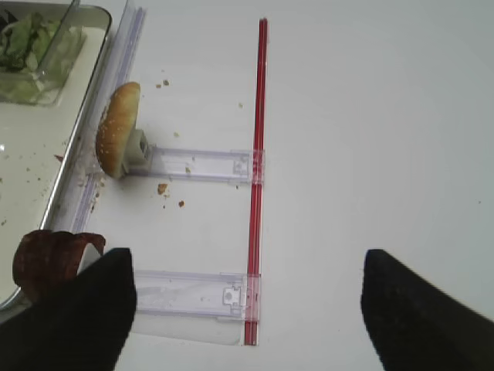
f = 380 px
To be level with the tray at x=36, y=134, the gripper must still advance 28.9 centimetres.
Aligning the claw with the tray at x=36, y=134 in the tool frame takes 22.2 centimetres left and 3.5 centimetres down.
